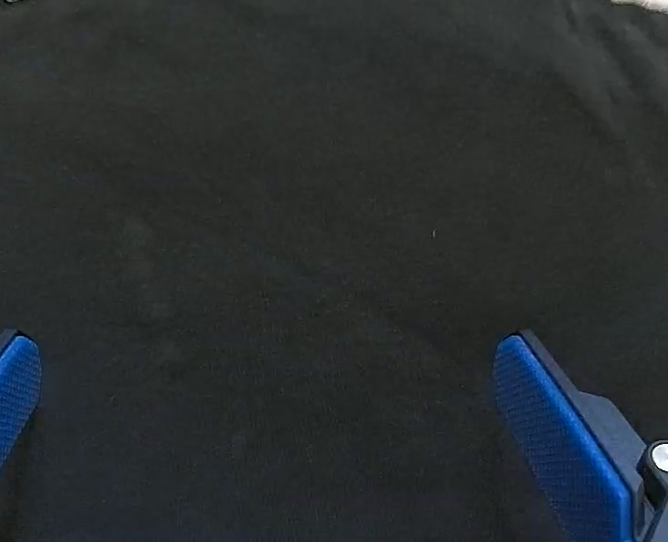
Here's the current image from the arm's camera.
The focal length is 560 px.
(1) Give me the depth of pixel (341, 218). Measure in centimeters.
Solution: Around 12.6 cm
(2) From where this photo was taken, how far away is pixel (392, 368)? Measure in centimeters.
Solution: Around 11.7 cm
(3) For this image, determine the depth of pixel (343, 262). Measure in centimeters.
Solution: Around 12.3 cm
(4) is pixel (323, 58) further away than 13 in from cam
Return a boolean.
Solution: False
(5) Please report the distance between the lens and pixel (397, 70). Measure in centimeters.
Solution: Around 14.2 cm
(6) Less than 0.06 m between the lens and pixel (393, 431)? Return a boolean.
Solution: False
